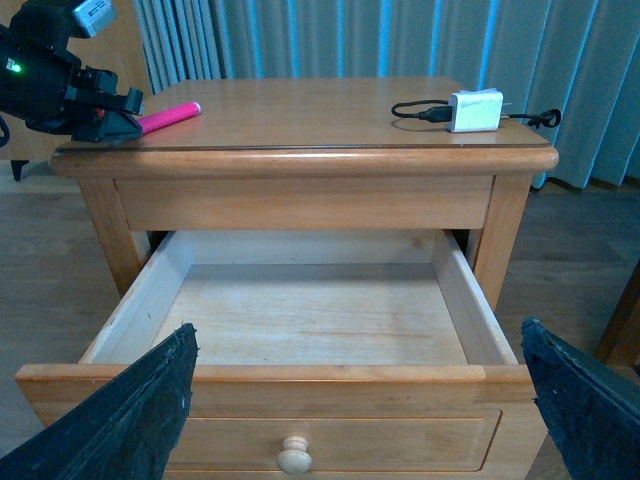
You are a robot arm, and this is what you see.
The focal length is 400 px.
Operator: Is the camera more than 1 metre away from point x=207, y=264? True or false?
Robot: False
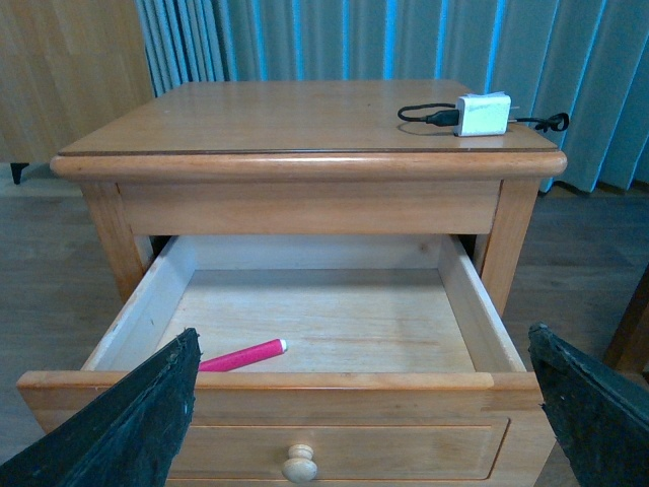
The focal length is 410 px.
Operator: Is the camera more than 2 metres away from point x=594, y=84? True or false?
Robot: False
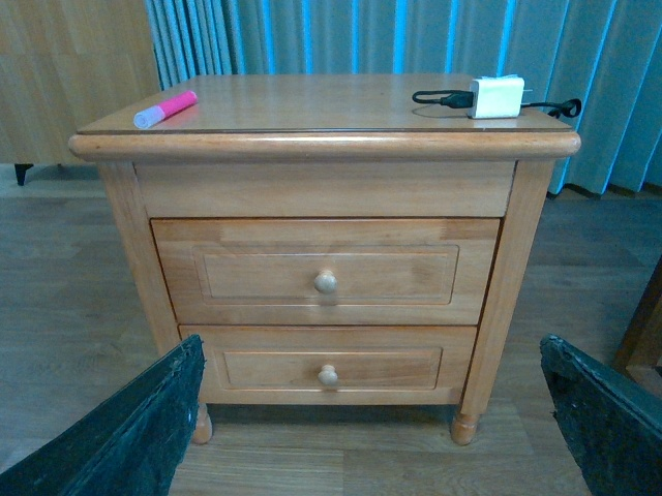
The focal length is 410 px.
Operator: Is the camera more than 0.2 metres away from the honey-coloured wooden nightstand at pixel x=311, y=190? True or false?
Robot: True
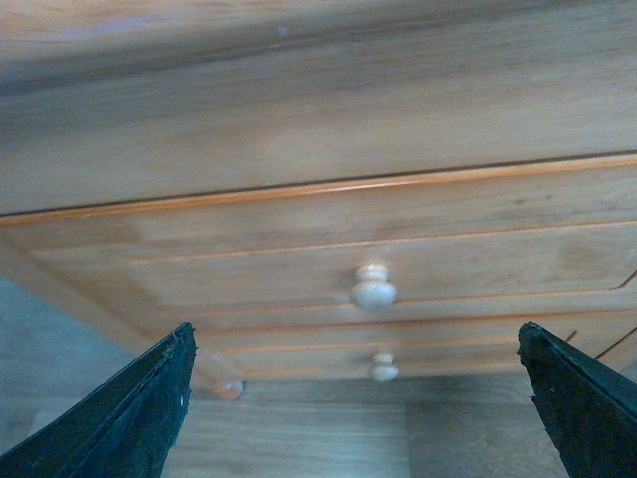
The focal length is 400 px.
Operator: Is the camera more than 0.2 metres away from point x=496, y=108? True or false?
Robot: False
